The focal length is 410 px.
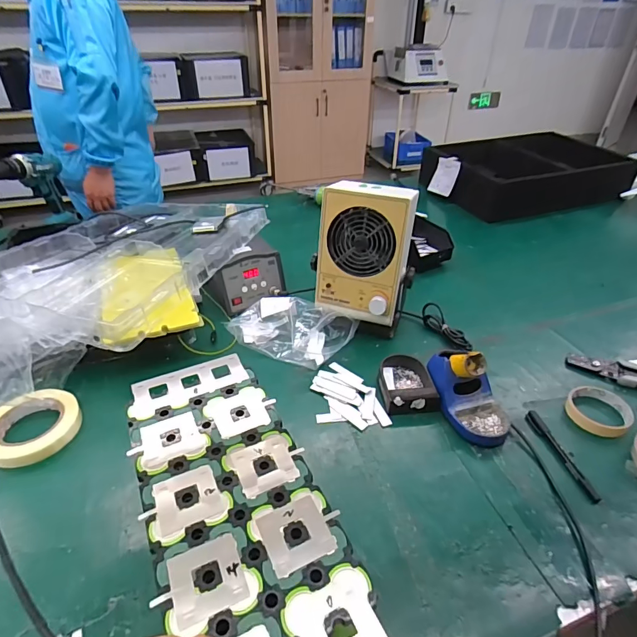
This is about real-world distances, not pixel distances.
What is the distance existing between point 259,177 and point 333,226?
2.305 m

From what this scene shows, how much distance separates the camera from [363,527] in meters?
0.468

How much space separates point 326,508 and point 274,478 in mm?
52

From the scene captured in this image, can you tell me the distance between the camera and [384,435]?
1.876 feet

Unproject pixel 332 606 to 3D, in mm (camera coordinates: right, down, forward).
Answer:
(10, 197, 283)

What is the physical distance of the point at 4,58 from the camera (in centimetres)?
213.6

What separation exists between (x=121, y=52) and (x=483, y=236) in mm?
1116

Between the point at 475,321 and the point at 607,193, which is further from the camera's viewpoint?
the point at 607,193

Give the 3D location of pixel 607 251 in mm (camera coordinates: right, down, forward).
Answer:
(687, -158, 984)

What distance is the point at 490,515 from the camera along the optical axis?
18.83 inches

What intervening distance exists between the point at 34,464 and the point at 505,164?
1.302 metres

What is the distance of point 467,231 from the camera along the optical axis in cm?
113.3

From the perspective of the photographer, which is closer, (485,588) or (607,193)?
(485,588)

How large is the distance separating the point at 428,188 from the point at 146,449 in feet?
3.603

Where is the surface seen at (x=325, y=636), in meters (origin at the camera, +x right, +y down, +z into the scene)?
(0.005, 0.207, 0.269)

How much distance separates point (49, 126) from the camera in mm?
1232

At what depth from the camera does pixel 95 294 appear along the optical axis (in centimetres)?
67.5

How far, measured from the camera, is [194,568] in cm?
30.2

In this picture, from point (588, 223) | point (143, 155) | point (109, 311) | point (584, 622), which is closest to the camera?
point (584, 622)

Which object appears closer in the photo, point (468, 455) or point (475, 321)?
point (468, 455)

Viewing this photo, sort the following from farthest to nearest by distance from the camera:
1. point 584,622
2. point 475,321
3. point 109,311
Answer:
point 475,321
point 109,311
point 584,622

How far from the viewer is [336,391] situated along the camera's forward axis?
62.6 cm

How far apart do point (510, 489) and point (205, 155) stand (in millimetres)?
2605
